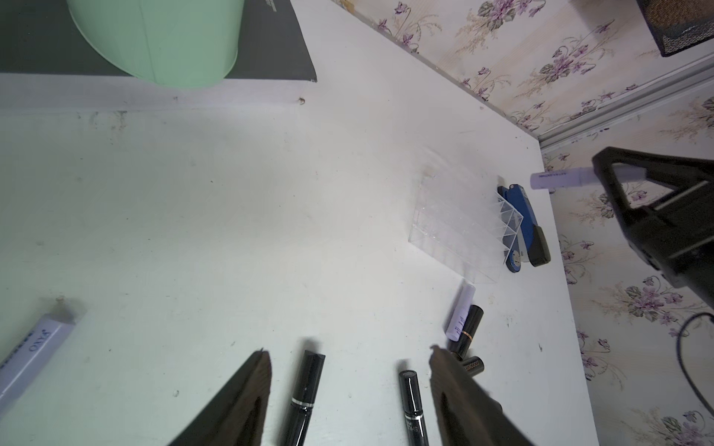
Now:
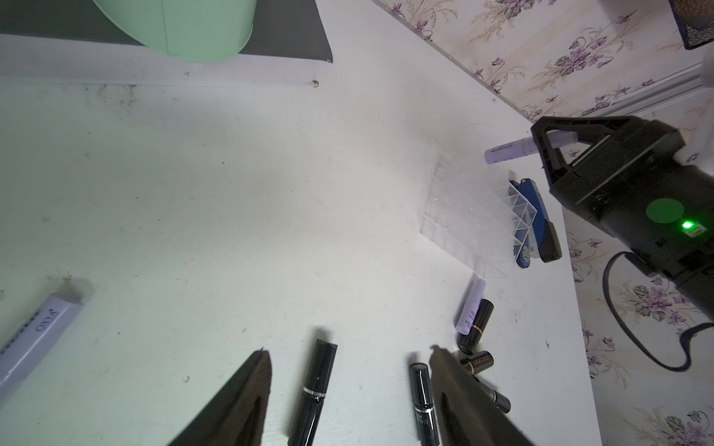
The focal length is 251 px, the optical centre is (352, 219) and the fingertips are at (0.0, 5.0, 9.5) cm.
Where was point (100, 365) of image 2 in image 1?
[92, 382]
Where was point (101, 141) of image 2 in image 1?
[93, 166]
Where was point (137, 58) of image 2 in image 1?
[127, 87]
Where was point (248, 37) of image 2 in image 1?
[233, 63]
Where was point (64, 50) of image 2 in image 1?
[57, 83]
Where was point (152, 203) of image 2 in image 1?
[142, 223]
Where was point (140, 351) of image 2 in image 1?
[131, 367]
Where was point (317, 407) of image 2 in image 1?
[305, 417]
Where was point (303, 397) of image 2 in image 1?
[291, 408]
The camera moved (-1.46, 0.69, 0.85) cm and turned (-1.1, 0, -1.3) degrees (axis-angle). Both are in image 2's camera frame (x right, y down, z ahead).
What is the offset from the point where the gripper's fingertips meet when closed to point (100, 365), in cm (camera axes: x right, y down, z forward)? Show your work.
Match in image 1: (92, 382)
Lens distortion: small
Corrected for the turn = (92, 382) rotated by (1.1, 0, 1.3) degrees = (92, 369)
Shift in x = 92 - 100 = -8 px, too small to triangulate
Depth by eye ~ 16.0 cm
Right of the camera ~ -16.1 cm
Down from the camera ~ 8.8 cm
Offset = (right, down, depth) - fingertips = (-16.1, 8.8, 16.0) - (0.0, 5.0, 9.5) = (-16.1, 3.8, 6.5) cm
Between the fingers? no
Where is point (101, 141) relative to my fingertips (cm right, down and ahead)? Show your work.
Match in image 1: (93, 166)
Lens distortion: small, but non-square pixels can throw off triangulation
Depth by eye ~ 18.1 cm
Right of the camera ~ -18.2 cm
Down from the camera ~ -5.3 cm
Offset = (right, down, depth) - fingertips = (-18.2, -5.3, 18.1) - (0.0, 5.0, 9.5) = (-18.2, -10.3, 8.6) cm
Between the fingers? no
